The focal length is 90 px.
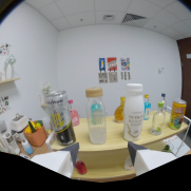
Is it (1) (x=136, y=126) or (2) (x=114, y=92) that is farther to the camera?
(2) (x=114, y=92)

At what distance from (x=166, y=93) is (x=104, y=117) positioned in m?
2.641

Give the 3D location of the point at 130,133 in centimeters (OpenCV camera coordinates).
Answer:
(8.7, 9.5, 20.6)

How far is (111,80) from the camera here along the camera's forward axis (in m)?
2.002

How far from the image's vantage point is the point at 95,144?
0.720 feet

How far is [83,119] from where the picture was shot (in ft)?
1.232

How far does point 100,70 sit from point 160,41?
197.2 centimetres

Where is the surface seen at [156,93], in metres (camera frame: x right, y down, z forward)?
(1.582, -0.073, 2.018)

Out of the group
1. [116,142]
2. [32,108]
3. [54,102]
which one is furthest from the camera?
[32,108]

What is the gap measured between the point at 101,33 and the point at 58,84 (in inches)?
62.29

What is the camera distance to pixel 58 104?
19.1cm

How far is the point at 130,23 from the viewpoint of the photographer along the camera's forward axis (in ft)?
5.275

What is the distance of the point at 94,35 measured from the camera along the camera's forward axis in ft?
5.958

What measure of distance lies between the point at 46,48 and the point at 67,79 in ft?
2.906

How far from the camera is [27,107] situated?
0.942 metres

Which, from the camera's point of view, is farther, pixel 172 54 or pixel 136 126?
pixel 172 54

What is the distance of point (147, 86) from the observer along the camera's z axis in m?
1.993
